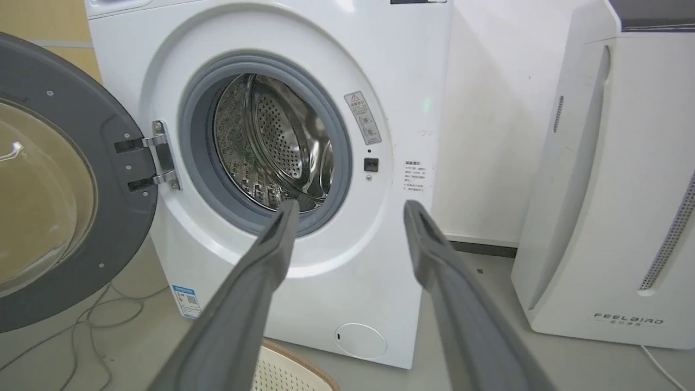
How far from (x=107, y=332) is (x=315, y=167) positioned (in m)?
0.741

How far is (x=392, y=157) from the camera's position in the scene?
392 mm

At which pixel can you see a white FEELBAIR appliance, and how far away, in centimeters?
(613, 189), 46.4 centimeters

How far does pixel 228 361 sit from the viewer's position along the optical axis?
59mm

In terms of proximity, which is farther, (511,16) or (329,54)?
(511,16)

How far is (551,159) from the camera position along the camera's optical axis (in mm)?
600

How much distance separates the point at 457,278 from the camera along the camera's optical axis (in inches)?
2.84

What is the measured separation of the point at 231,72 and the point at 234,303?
44.7 centimetres

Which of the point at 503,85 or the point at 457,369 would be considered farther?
the point at 503,85

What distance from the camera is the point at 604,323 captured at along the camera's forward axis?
0.590 meters

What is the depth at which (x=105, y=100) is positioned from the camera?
41.8cm

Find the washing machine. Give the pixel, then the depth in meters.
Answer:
(347, 283), 0.511 meters

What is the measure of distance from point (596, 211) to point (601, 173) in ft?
0.253

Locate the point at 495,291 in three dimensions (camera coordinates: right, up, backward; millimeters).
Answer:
(446, -297, -796)

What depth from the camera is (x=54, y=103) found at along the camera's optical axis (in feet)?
1.227

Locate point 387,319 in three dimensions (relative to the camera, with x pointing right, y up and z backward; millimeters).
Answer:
(79, -249, -524)

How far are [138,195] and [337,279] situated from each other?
40.3 cm

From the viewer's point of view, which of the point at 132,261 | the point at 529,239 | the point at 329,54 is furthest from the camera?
the point at 132,261

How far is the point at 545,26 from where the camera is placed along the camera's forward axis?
0.663 metres
